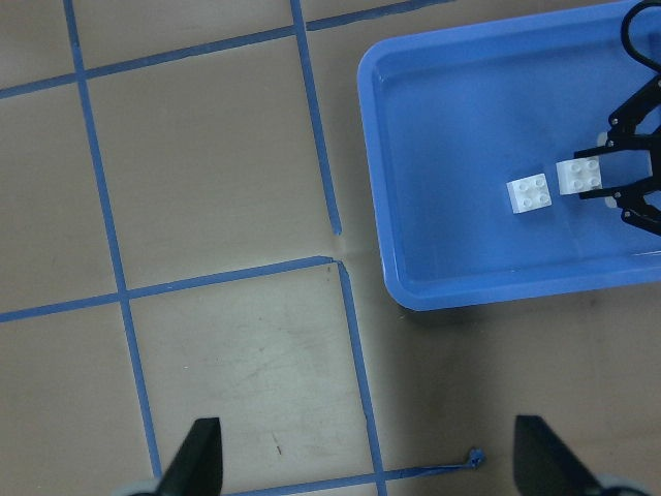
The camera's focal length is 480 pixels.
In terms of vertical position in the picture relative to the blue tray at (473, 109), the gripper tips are further down.
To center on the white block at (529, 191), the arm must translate right.
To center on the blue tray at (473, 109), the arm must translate right.
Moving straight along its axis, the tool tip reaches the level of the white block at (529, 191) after 31.8 centimeters.
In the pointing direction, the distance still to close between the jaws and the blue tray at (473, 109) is 34.7 centimeters.
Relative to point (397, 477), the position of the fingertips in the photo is higher.
